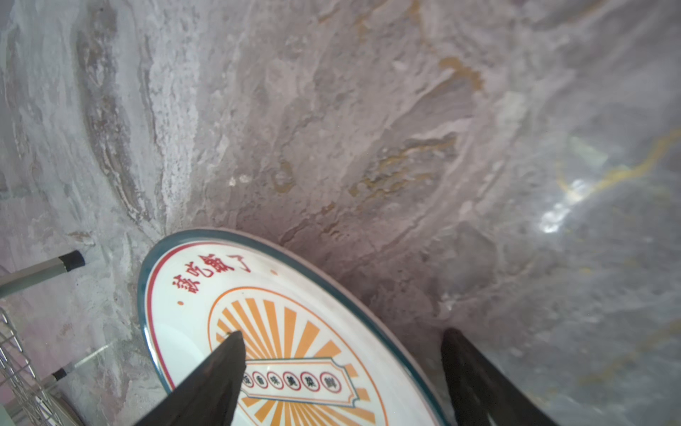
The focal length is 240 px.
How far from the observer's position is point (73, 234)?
223 millimetres

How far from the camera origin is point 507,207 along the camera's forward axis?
0.074m

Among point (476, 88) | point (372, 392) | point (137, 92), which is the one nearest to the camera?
point (476, 88)

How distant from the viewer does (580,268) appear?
7.1 cm

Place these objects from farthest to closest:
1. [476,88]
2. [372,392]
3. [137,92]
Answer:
[137,92] > [372,392] > [476,88]

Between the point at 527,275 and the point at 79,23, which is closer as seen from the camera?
the point at 527,275

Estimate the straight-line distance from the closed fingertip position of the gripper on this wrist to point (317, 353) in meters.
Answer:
0.029

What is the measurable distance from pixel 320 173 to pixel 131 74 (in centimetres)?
11.9

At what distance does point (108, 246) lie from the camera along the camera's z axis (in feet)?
0.657

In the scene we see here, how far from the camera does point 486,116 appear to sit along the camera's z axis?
0.070m

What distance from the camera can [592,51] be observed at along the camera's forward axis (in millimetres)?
57

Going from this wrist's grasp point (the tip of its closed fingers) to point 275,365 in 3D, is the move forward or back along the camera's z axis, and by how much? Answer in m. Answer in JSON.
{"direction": "forward", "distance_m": 0.042}

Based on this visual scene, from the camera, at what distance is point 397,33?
73 millimetres

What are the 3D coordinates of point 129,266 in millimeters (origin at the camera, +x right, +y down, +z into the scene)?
(-173, 44, 195)

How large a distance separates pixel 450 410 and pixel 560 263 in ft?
0.255

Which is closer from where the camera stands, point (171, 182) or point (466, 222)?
point (466, 222)

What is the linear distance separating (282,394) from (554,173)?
16.7 centimetres

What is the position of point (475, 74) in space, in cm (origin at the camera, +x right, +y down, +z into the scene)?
(3.8, -3.6, 6.8)

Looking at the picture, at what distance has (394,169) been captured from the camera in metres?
0.085

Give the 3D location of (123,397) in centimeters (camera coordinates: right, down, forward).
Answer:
(-29.2, 23.6, 32.0)

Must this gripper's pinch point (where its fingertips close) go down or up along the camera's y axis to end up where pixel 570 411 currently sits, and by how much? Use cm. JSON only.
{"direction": "down", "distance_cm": 1.7}

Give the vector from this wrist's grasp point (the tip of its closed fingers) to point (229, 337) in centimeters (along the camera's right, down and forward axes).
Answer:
(-4.2, -0.7, -0.7)

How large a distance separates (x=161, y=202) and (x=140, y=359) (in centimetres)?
20.4

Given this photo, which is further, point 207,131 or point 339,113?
point 207,131

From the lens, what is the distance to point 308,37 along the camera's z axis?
84 mm
